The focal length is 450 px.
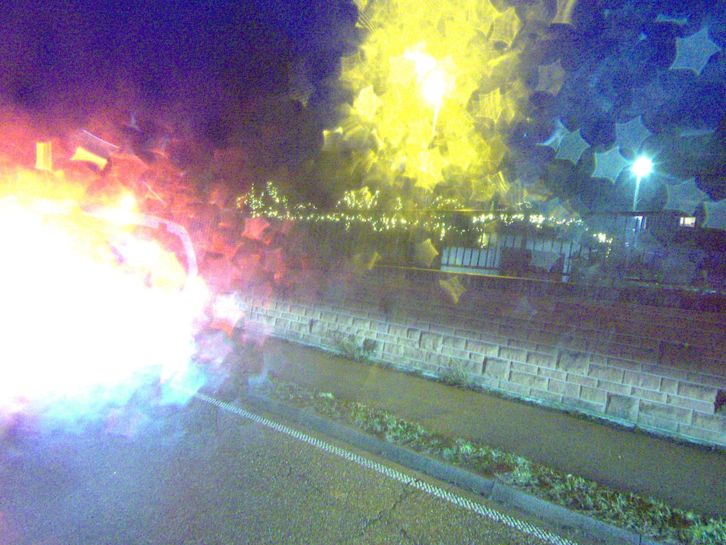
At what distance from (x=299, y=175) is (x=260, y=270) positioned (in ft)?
43.5

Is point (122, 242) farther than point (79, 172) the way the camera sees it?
Yes

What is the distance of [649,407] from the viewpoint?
537cm

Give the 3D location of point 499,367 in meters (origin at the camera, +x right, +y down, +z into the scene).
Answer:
(2.03, 1.35, 6.51)

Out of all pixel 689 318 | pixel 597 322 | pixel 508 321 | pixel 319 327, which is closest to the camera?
pixel 689 318

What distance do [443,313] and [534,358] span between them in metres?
1.57

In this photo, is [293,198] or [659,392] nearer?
[659,392]

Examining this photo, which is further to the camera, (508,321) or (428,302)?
(428,302)

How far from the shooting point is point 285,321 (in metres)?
9.11

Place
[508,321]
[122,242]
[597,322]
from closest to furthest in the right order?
[122,242]
[597,322]
[508,321]

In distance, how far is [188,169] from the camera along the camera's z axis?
1646 inches

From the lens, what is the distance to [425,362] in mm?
7219

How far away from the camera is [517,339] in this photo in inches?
253

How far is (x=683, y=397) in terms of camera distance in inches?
206

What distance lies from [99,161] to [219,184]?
37.2 meters

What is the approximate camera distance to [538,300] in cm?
634

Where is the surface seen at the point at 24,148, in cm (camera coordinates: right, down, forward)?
(-258, -91, 360)

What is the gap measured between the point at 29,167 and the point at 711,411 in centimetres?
718

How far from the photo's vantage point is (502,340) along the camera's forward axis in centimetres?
654

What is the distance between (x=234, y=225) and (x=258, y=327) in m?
2.57

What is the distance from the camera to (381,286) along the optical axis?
791cm

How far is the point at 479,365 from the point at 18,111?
5.93 m

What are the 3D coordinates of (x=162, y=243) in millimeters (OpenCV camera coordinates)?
(-1895, -264, 4373)
